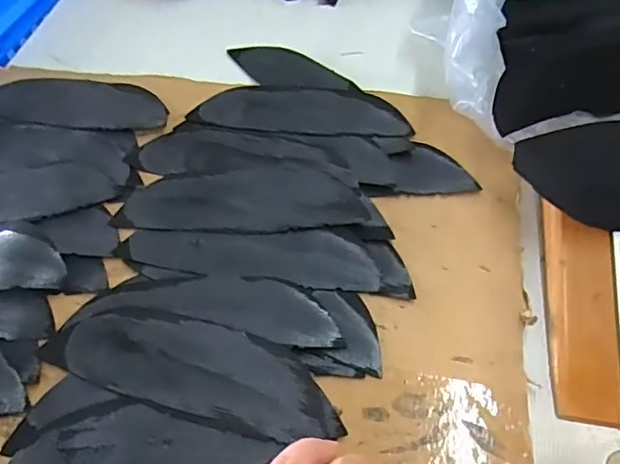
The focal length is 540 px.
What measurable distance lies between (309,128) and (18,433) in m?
0.246

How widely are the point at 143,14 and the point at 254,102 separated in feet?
0.540

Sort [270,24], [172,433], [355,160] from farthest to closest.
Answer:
[270,24], [355,160], [172,433]

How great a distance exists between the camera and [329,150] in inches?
13.98

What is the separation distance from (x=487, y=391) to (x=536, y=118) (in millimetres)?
166

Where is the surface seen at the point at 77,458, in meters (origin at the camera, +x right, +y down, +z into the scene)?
(-0.109, 0.106, 0.253)

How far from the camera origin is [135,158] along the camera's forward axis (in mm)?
361

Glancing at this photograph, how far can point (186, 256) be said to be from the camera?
1.033 feet

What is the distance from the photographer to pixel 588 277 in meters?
0.296

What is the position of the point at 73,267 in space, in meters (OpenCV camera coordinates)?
(-0.136, 0.020, 0.309)

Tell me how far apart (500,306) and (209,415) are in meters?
0.163

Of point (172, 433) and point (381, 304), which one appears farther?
point (381, 304)

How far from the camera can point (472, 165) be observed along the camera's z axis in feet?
1.137

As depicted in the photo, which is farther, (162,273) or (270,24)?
(270,24)

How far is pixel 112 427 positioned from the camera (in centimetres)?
26.0

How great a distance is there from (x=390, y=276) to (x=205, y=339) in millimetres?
107

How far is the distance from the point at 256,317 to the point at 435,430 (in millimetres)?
106

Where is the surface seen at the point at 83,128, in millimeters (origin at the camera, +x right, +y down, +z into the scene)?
(-160, -73, 381)

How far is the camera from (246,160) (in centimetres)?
35.5

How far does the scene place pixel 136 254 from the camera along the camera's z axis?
316 millimetres

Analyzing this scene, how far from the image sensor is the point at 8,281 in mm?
294

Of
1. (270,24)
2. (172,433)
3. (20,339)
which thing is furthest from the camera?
(270,24)

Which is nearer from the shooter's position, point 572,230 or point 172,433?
point 172,433
